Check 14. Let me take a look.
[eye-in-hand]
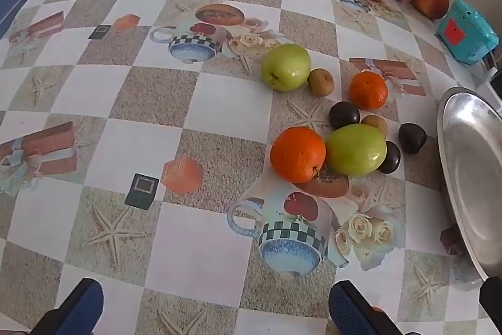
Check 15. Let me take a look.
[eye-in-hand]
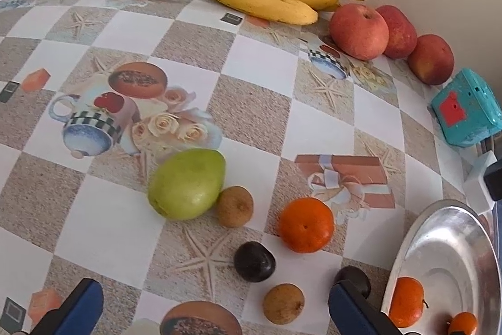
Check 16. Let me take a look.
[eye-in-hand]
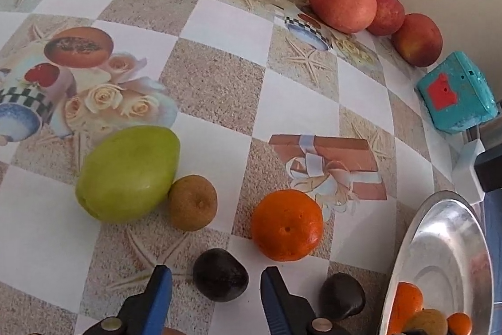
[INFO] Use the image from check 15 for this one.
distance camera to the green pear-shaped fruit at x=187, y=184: 15.2 cm
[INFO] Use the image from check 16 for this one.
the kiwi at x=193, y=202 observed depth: 12.3 cm
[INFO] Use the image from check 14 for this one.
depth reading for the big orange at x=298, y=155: 16.7 cm
